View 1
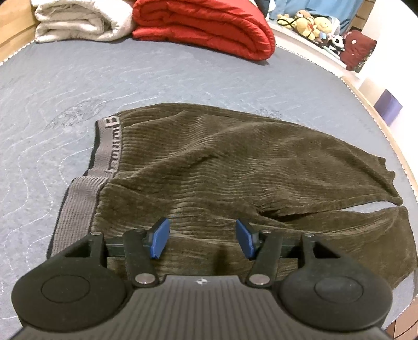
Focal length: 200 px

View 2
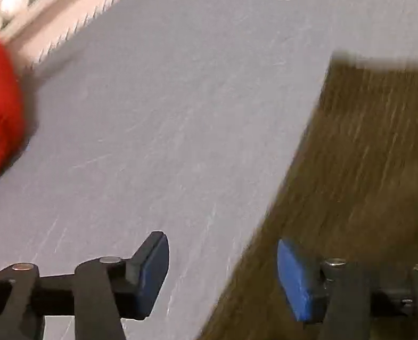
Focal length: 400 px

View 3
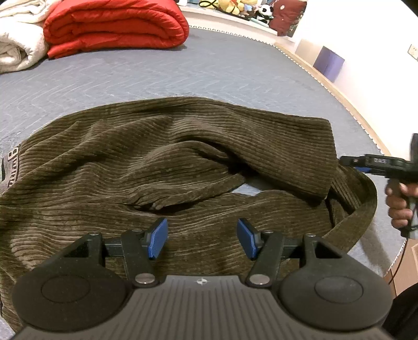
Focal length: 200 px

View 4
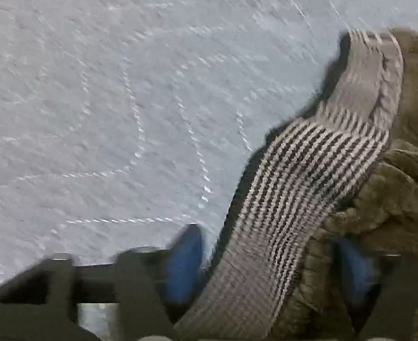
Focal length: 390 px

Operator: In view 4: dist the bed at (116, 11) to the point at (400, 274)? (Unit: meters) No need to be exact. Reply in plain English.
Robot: The point at (400, 274) lies at a distance from the bed at (116, 11) of about 0.32 m.
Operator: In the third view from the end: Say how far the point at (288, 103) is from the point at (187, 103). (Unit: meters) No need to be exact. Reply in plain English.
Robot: The straight-line distance between the point at (288, 103) and the point at (187, 103) is 0.14 m.
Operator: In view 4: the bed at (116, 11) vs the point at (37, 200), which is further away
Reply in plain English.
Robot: Comparing how far the bed at (116, 11) and the point at (37, 200) are from the camera, the farther is the bed at (116, 11).
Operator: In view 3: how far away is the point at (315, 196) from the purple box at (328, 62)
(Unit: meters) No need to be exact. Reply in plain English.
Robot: The direct distance between the purple box at (328, 62) and the point at (315, 196) works out to 1.31 m.
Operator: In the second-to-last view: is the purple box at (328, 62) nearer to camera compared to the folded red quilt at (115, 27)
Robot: No.
